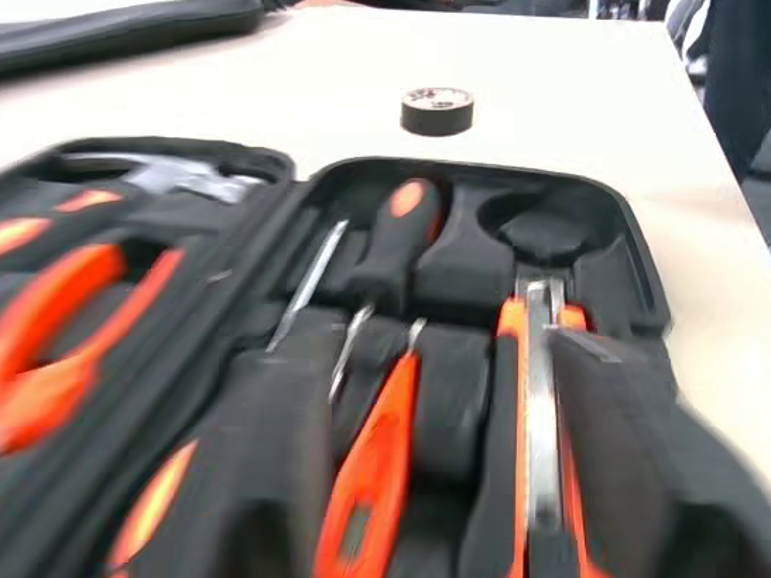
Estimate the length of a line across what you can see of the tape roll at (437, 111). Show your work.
Actual size ~ 4.7 cm
Edge pixels: (401, 111), (472, 111)
Size in the image = 472 - 401 = 71 px
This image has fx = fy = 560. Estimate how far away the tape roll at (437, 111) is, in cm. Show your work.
Depth = focal length * actual size / size in the image = 560 * 4.7 / 71 = 37.1 cm
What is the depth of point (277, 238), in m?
0.21
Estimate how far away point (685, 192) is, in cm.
29.2
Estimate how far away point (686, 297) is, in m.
0.22
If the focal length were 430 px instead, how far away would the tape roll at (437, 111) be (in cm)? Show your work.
Depth = focal length * actual size / size in the image = 430 * 4.7 / 71 = 28.5 cm
